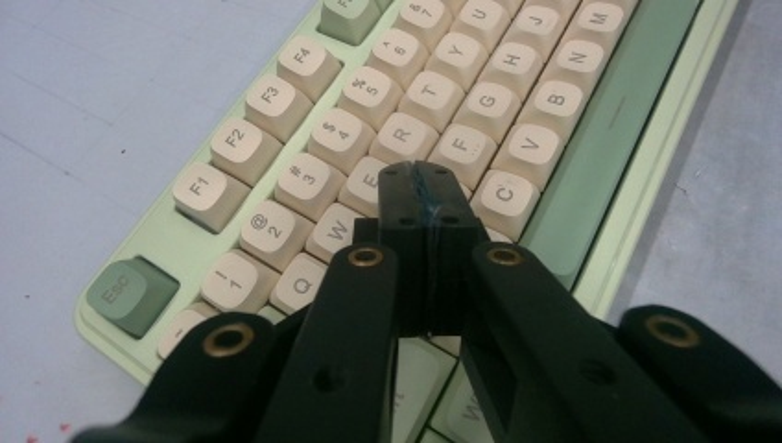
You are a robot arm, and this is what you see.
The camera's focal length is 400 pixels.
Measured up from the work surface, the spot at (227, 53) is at zero centimetres.
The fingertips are four centimetres off the work surface.
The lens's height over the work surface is fourteen centimetres.
